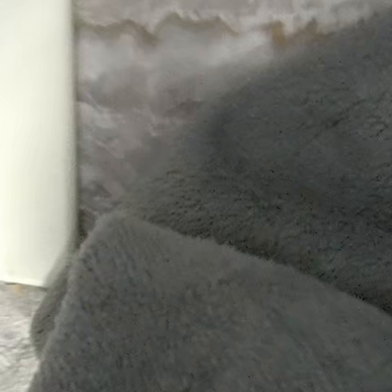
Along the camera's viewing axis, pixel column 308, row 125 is 14.4 centimeters out.
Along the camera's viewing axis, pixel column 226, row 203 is 14.3 centimeters out.
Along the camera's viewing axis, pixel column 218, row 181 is 14.5 centimeters out.
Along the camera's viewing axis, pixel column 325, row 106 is 14.3 centimeters out.
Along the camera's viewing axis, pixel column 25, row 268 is 16.6 centimeters out.
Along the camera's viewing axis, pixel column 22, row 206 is 16.1 centimeters out.
